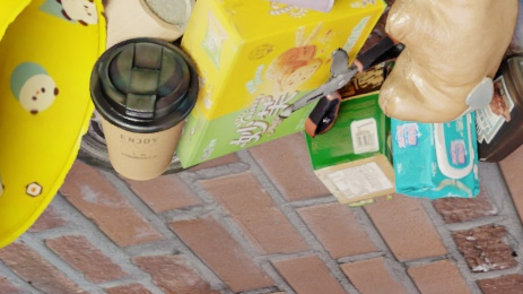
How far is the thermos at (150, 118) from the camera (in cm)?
91.5
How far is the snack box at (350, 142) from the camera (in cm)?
108.5
